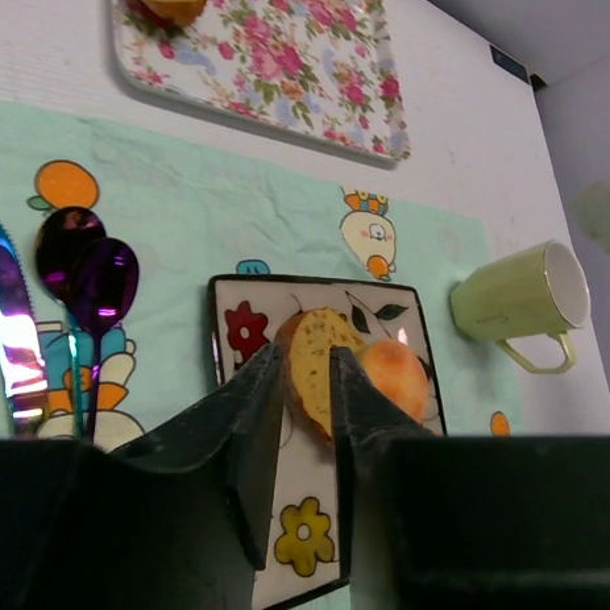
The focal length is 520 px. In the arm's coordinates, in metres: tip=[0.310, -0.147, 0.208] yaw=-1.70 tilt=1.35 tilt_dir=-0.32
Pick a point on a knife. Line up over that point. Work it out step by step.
Knife: at (16, 339)
Spot straight below the gripper: (92, 429)
Error right in the image: about -0.046 m
Error up in the image: about 0.042 m
Image right, in the arm's axes = (cos(yaw), sin(yaw)) = (cos(-1.70), sin(-1.70)) = (-0.129, -0.992)
Image up, in the arm's axes = (-sin(yaw), cos(yaw)) = (0.992, -0.129)
Move = error right * image right + error up * image up = -0.046 * (-0.129, -0.992) + 0.042 * (0.992, -0.129) = (0.048, 0.040) m
Goal = tip + move = (0.310, -0.147) + (0.048, 0.040) = (0.358, -0.107) m
Length of the move = sqrt(0.048^2 + 0.040^2) = 0.062 m
Lined up already (within 0.02 m)? 0.062 >= 0.02, so no
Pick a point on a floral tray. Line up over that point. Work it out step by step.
Floral tray: at (286, 57)
Spot straight below the gripper: (92, 429)
Error right in the image: about 0.104 m
Error up in the image: about 0.334 m
Image right, in the arm's axes = (cos(yaw), sin(yaw)) = (cos(-1.70), sin(-1.70)) = (-0.129, -0.992)
Image up, in the arm's axes = (-sin(yaw), cos(yaw)) = (0.992, -0.129)
Move = error right * image right + error up * image up = 0.104 * (-0.129, -0.992) + 0.334 * (0.992, -0.129) = (0.318, -0.146) m
Goal = tip + move = (0.310, -0.147) + (0.318, -0.146) = (0.628, -0.293) m
Length of the move = sqrt(0.318^2 + (-0.146)^2) = 0.350 m
Lined up already (within 0.02 m)? 0.350 >= 0.02, so no
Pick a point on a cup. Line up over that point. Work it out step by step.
Cup: at (532, 293)
Spot straight below the gripper: (92, 429)
Error right in the image: about 0.314 m
Error up in the image: about 0.137 m
Image right, in the arm's axes = (cos(yaw), sin(yaw)) = (cos(-1.70), sin(-1.70)) = (-0.129, -0.992)
Image up, in the arm's axes = (-sin(yaw), cos(yaw)) = (0.992, -0.129)
Move = error right * image right + error up * image up = 0.314 * (-0.129, -0.992) + 0.137 * (0.992, -0.129) = (0.095, -0.329) m
Goal = tip + move = (0.310, -0.147) + (0.095, -0.329) = (0.405, -0.476) m
Length of the move = sqrt(0.095^2 + (-0.329)^2) = 0.342 m
Lined up already (within 0.02 m)? 0.342 >= 0.02, so no
